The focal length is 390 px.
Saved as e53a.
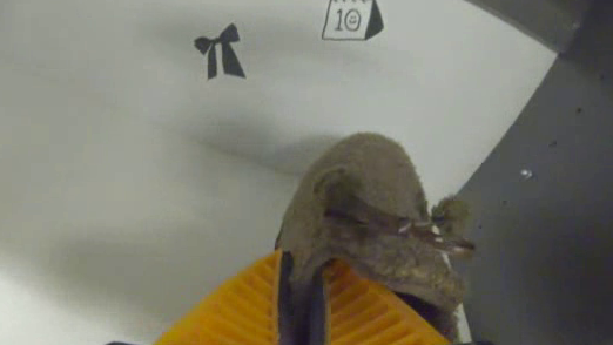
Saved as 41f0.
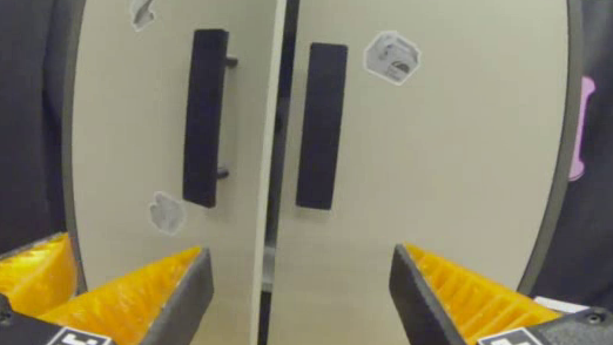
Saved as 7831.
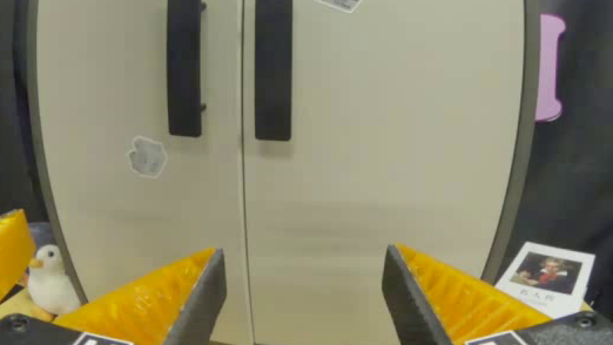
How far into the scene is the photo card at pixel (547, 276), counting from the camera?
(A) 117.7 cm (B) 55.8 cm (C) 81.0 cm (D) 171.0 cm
B
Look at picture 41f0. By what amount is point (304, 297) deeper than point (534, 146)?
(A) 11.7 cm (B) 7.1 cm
B
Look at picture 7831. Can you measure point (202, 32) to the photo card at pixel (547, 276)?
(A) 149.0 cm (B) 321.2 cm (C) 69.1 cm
C
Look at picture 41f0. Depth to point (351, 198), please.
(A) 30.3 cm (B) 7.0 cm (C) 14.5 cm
A
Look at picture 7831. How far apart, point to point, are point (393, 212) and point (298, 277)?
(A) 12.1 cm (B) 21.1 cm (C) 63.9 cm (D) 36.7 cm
A
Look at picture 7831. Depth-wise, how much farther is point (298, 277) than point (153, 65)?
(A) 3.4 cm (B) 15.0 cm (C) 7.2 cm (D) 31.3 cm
C
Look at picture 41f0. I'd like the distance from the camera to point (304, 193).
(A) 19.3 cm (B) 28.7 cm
B
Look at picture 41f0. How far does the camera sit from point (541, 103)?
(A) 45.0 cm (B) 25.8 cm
B
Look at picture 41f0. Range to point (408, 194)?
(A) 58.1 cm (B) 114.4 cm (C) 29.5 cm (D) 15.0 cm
C
